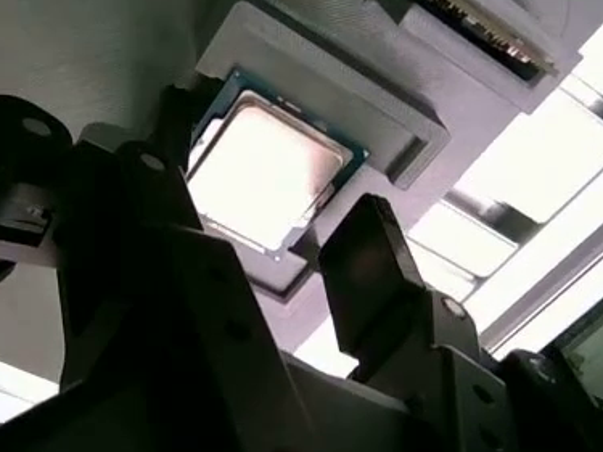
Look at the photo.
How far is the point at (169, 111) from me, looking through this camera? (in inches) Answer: About 5.6 in from the camera.
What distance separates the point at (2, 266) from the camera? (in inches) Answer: Around 4.1 in.
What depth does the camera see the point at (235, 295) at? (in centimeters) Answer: I'd estimate 8.7 cm.
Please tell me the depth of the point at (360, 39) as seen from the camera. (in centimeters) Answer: Somewhere near 14.4 cm.
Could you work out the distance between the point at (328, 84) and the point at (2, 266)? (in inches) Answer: Looks like 3.0 in.
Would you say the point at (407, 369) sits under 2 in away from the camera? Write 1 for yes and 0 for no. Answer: 0
